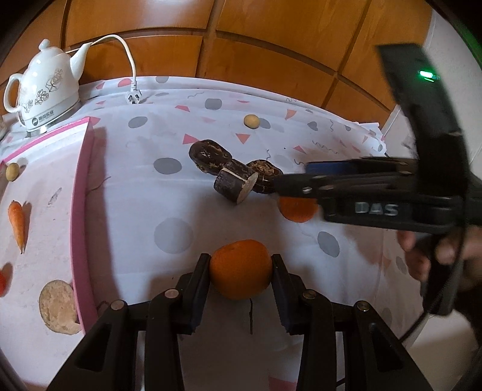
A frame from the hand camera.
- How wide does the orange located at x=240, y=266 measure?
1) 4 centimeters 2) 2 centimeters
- 1)
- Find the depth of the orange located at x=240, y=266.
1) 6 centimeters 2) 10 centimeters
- 2)
